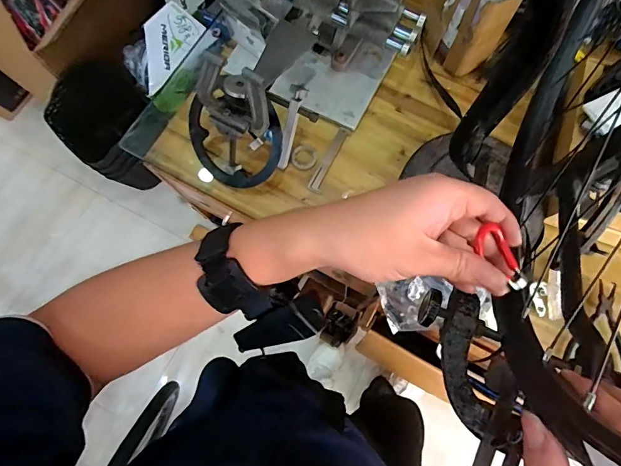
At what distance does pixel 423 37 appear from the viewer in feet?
2.42

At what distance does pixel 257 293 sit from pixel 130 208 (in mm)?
1558

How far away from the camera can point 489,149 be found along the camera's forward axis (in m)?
0.42

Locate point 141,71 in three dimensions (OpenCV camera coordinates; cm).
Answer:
(-55.2, -53.4, 127.6)

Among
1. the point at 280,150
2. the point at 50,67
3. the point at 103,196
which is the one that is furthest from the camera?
the point at 103,196

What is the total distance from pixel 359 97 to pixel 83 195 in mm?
1391

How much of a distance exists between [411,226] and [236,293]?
0.421 feet

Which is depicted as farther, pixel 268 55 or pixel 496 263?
pixel 268 55

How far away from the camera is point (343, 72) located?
738 millimetres

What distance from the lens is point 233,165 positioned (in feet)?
2.22

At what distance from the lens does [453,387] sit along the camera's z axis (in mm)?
267

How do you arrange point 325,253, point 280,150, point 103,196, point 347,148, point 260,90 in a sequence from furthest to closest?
point 103,196, point 347,148, point 280,150, point 260,90, point 325,253

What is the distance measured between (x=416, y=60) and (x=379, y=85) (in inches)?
3.85

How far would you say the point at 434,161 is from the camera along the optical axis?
0.64m

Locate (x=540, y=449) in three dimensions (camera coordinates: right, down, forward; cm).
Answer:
(11.7, 11.0, 19.4)

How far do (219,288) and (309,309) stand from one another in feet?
0.21

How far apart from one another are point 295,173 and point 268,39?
0.24 m

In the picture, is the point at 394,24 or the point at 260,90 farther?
the point at 394,24

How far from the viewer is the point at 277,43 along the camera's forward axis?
644mm

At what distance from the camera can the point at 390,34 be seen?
63.7 centimetres

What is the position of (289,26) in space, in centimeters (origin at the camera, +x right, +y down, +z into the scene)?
(-3.6, -35.9, 64.9)

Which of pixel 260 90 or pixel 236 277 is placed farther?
pixel 260 90

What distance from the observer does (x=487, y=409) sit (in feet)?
0.86
